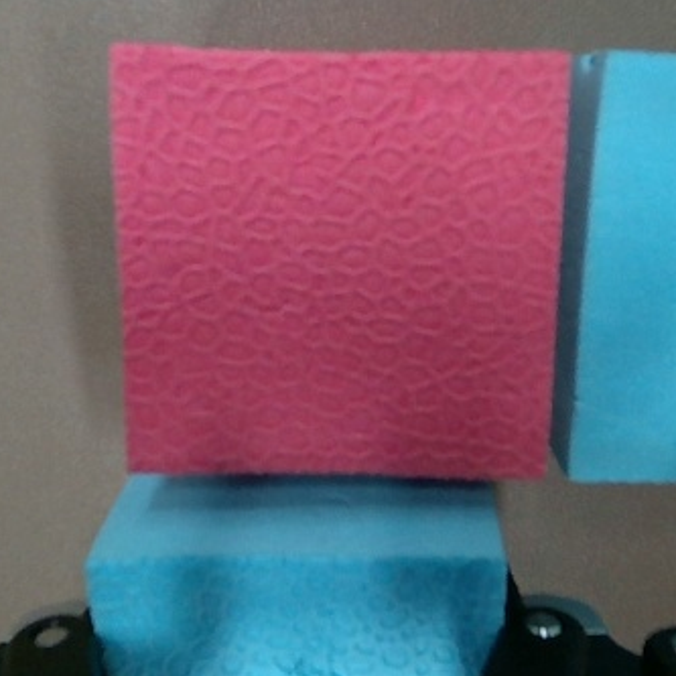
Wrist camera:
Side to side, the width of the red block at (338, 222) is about 2.3 in.
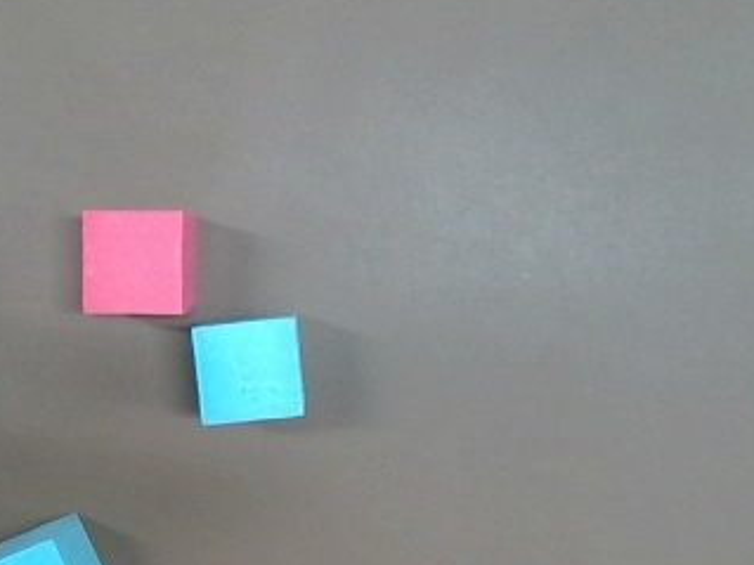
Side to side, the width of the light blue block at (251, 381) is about 2.4 in.
